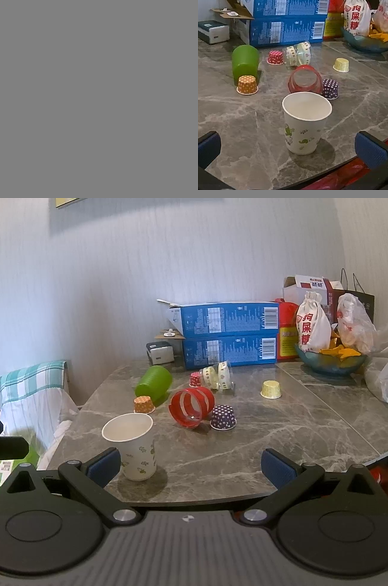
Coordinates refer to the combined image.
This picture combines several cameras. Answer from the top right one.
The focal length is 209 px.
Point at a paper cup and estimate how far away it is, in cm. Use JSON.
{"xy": [306, 122], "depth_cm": 27.0}
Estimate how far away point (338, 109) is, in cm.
42.9
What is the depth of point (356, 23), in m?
0.714
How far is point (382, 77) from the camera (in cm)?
58.5
